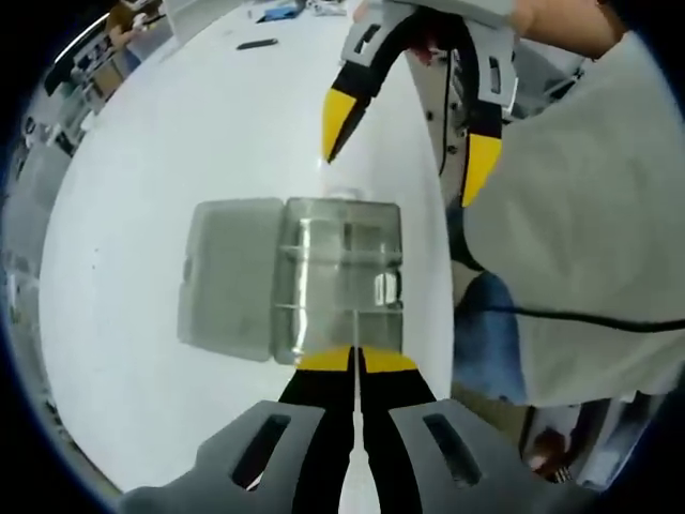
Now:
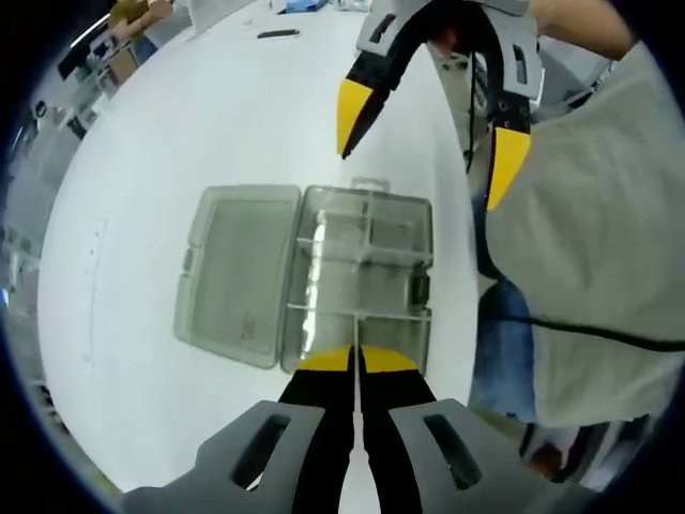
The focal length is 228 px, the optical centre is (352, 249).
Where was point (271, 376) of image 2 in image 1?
[266, 369]
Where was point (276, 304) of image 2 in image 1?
[267, 305]
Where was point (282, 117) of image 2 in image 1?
[264, 131]
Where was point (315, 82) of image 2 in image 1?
[294, 94]
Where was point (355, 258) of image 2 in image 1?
[336, 260]
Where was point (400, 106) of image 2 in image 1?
[376, 114]
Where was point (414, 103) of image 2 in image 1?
[389, 109]
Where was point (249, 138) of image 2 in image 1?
[235, 153]
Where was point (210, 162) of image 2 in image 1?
[200, 176]
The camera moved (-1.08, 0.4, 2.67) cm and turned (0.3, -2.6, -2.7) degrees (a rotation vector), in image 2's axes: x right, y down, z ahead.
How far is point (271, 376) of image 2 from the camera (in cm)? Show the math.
Match in image 1: (266, 369)
Lens distortion: too large to triangulate
Depth ≈ 19.0 cm
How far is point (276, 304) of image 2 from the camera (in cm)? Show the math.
Match in image 1: (267, 305)
Lens distortion: small
Corrected for the turn = (267, 305) rotated by (-0.3, 2.6, 2.7) degrees = (276, 302)
Shift in y = 302 − 304 = -2 px, too small to triangulate
Depth ≈ 19.0 cm
